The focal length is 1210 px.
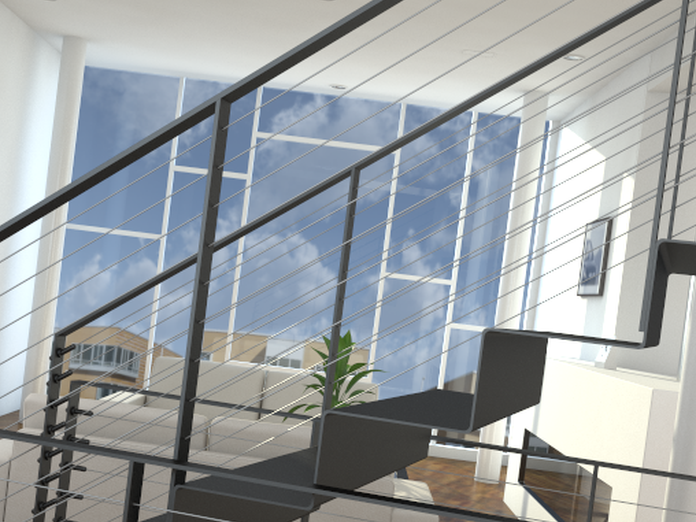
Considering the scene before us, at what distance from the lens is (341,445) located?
2110mm

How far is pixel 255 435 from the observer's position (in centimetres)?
404

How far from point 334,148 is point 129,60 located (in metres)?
1.53

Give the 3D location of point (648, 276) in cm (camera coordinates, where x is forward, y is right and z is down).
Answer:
(186, 45, 2)

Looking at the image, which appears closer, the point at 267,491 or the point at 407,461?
the point at 267,491

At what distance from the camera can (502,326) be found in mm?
7450

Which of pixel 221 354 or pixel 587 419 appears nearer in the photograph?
pixel 587 419

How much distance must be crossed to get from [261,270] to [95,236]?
3.91 feet

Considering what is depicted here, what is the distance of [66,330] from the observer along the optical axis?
10.1 feet

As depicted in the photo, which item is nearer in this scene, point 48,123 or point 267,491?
point 267,491

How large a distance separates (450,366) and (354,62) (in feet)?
7.78

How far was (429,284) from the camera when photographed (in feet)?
27.9

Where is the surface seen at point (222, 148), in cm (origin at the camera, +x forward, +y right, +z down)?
(210, -22, -19)

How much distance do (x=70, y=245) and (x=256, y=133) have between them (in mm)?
1529

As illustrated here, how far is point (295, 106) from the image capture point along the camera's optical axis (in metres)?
8.53

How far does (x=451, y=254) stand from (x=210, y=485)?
6526mm

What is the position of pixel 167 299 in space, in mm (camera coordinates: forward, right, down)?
(8480, -1266, 269)

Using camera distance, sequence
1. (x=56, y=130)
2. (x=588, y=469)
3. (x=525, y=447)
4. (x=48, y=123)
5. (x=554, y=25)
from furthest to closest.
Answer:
(x=48, y=123) > (x=56, y=130) > (x=525, y=447) > (x=554, y=25) > (x=588, y=469)

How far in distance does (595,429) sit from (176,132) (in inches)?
122

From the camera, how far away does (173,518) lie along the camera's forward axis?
2.05m

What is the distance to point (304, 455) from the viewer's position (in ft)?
8.61

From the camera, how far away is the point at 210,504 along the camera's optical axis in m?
2.21

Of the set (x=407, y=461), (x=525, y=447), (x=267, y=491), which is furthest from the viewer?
(x=525, y=447)
